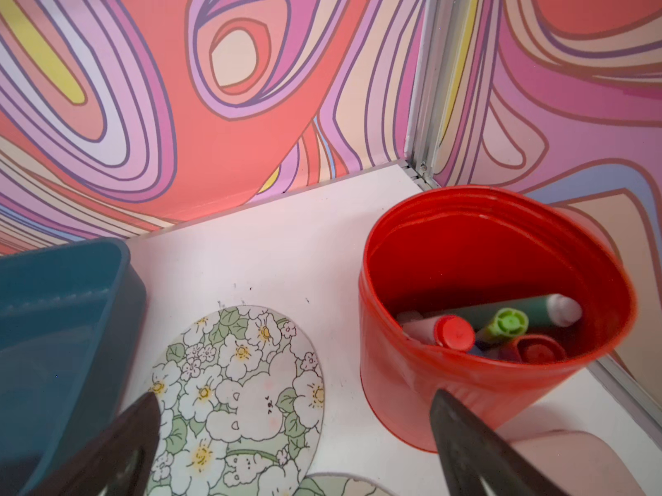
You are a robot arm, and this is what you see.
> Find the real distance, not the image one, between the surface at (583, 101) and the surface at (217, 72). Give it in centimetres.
37.0 cm
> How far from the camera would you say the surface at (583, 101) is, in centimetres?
26.0 cm
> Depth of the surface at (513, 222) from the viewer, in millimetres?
178 mm
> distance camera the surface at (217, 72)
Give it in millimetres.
332 mm
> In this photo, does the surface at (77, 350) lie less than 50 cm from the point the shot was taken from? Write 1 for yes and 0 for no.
1
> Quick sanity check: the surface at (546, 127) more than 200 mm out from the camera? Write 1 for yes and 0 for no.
1
